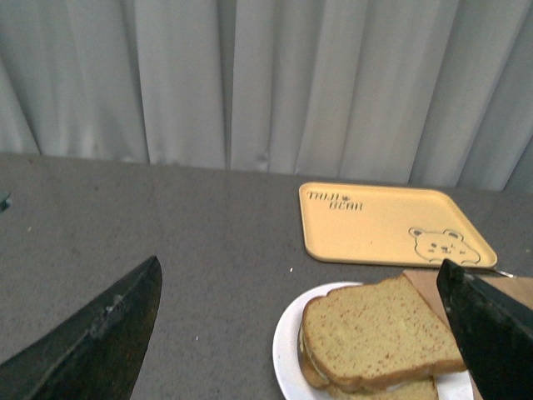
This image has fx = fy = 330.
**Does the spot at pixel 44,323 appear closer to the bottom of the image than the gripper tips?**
yes

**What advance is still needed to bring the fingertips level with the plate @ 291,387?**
108 mm

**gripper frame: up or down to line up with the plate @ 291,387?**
down

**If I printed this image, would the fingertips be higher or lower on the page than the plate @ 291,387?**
higher

